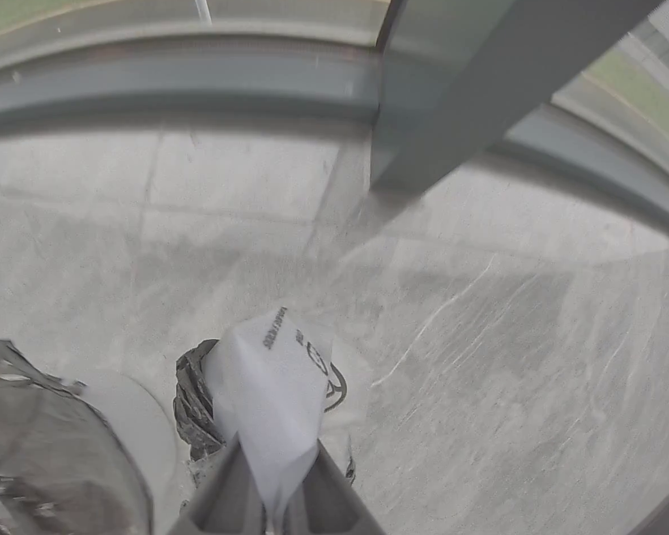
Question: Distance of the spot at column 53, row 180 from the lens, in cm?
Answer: Relative to the camera, the spot at column 53, row 180 sits at a depth of 26.2 cm.

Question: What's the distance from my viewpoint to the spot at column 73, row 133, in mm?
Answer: The spot at column 73, row 133 is at a depth of 269 mm.

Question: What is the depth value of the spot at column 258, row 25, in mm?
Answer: The spot at column 258, row 25 sits 262 mm from the camera.

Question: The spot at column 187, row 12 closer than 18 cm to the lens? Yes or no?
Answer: No

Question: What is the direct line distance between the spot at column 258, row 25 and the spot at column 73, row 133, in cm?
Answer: Going straight from the spot at column 258, row 25 to the spot at column 73, row 133 covers 27.8 cm.

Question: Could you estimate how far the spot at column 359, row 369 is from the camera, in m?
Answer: Seen from the camera, the spot at column 359, row 369 lies at a depth of 0.317 m.

